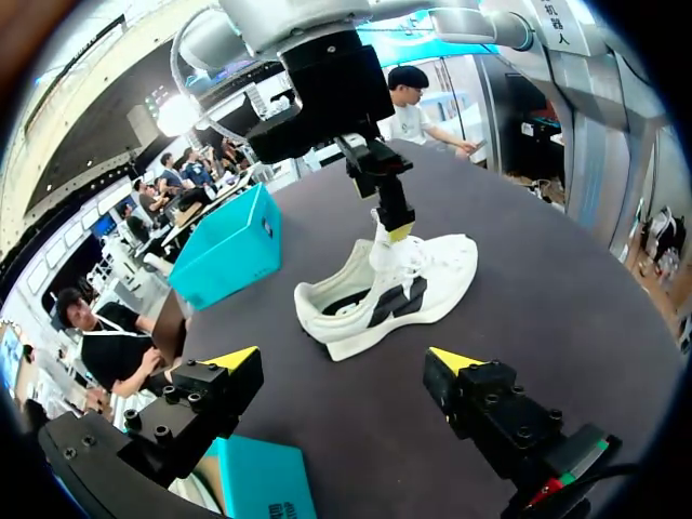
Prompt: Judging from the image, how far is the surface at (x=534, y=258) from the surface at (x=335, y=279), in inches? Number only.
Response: 13.7

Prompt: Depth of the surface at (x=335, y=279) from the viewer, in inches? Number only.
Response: 12.8

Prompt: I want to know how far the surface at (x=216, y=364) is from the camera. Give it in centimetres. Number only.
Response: 7.4

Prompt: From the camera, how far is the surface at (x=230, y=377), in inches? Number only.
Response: 2.8

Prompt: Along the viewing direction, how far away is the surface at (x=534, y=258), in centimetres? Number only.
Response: 29.7

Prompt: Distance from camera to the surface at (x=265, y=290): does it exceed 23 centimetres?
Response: Yes.

